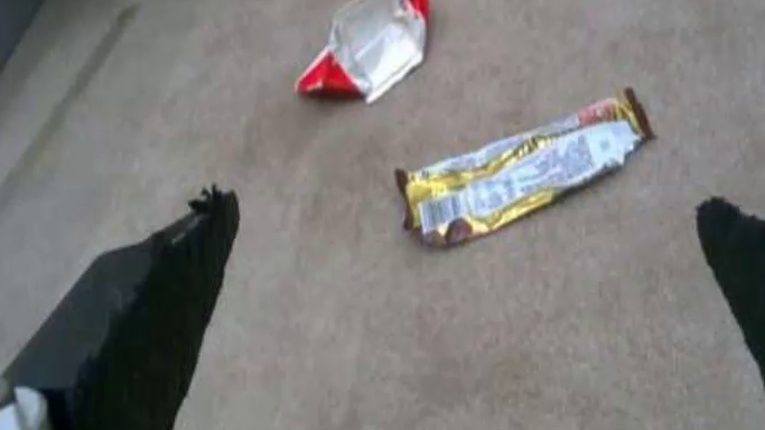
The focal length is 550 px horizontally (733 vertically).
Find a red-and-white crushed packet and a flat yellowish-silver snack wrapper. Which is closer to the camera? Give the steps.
Red-and-white crushed packet: at (366, 45), depth: about 56.8 cm
Flat yellowish-silver snack wrapper: at (523, 169), depth: about 43.9 cm
Comparison: 43.9 < 56.8
Answer: flat yellowish-silver snack wrapper
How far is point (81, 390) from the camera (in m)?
0.07
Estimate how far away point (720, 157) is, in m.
0.40
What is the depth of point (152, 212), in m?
0.57
